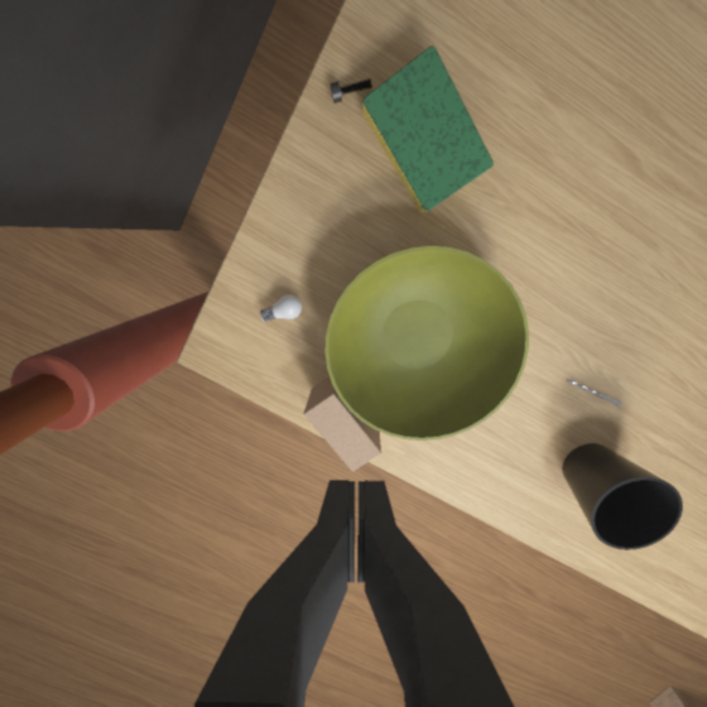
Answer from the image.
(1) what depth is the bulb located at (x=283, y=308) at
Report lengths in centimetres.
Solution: approx. 36.6 centimetres
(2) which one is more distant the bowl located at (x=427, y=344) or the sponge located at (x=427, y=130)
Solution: the bowl
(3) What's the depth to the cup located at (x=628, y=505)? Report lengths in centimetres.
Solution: approx. 40.7 centimetres
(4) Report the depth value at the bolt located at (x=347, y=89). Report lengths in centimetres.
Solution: approx. 32.1 centimetres
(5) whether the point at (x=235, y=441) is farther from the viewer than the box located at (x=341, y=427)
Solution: yes
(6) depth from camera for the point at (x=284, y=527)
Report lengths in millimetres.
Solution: approx. 1244 millimetres
